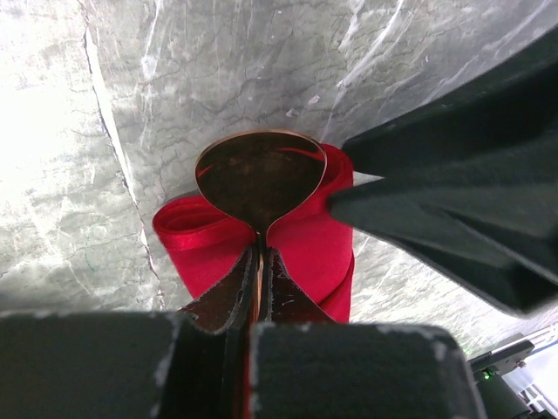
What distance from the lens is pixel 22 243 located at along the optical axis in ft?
0.438

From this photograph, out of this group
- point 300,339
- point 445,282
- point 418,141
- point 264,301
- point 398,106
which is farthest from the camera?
point 445,282

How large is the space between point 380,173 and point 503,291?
67 millimetres

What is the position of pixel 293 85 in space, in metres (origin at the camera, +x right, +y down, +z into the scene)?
(0.006, -0.050, 0.136)

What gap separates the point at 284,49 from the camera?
126 mm

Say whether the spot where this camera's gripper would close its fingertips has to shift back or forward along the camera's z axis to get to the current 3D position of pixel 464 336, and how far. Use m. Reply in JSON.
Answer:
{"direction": "forward", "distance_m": 0.233}

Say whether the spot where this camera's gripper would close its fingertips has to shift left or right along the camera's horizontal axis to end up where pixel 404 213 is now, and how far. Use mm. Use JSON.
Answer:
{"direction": "right", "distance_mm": 49}

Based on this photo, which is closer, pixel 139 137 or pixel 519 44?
pixel 139 137

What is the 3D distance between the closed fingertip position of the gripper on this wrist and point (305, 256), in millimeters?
21

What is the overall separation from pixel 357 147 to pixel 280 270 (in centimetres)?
7.1

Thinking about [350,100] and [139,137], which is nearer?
[139,137]

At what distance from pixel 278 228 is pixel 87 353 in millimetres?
110

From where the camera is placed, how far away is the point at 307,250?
157 millimetres

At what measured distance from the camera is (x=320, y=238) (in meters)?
0.154

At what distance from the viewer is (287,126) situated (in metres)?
0.146

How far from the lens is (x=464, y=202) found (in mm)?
108

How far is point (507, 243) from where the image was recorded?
11.0cm

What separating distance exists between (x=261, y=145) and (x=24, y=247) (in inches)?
4.06

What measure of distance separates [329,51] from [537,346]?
1.971 feet

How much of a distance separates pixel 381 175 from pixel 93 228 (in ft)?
0.418

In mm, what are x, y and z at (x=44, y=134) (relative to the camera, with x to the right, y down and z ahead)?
(-79, -26, 114)

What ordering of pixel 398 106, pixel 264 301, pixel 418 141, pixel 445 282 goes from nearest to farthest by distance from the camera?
pixel 264 301 → pixel 418 141 → pixel 398 106 → pixel 445 282

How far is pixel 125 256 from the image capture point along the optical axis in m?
0.155

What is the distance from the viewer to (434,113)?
0.128 m

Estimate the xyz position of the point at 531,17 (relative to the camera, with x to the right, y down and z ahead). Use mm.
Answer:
(118, -91, 158)

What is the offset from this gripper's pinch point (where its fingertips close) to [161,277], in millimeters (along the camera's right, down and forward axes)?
(-52, 15, 20)
